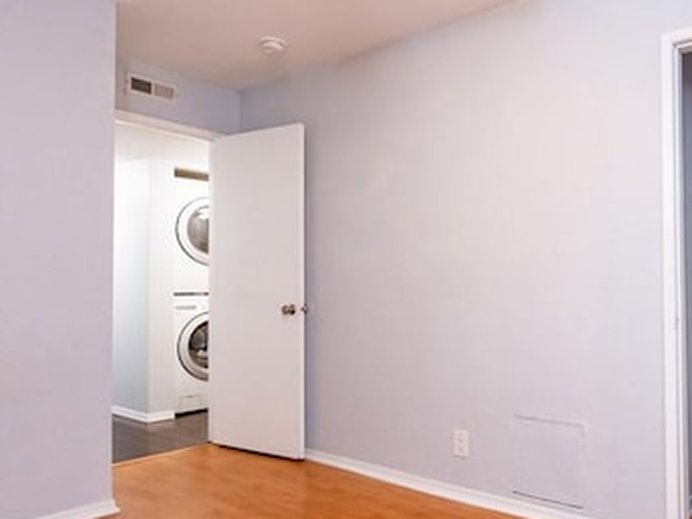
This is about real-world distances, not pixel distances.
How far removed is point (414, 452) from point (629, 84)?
6.83 ft

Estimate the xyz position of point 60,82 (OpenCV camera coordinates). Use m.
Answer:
(-1.23, -0.78, 2.96)

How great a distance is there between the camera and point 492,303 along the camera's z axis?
2829mm

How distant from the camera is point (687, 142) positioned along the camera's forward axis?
2.60 meters

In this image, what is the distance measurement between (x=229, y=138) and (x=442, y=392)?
224cm

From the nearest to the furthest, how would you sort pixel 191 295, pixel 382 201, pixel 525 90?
pixel 525 90 → pixel 382 201 → pixel 191 295

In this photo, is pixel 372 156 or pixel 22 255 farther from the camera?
pixel 372 156

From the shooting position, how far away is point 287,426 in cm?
377

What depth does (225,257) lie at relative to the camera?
421cm

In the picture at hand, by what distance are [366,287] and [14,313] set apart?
1626 millimetres

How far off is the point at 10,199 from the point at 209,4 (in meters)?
1.24

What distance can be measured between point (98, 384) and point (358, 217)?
154cm

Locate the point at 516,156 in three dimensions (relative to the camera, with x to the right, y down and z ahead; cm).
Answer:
(81, -49, 275)

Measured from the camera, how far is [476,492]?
112 inches

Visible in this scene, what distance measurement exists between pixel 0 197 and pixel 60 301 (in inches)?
19.2

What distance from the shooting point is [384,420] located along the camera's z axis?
10.9 feet

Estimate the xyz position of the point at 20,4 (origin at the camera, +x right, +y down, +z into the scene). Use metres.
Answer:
(-1.34, -1.07, 2.86)

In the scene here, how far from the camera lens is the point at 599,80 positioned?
96.7 inches

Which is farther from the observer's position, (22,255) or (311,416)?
(311,416)

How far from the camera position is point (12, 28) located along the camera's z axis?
2.84 meters

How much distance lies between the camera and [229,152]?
13.7ft

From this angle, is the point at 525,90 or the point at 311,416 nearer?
the point at 525,90

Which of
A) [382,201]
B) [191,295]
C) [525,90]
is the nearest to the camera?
[525,90]
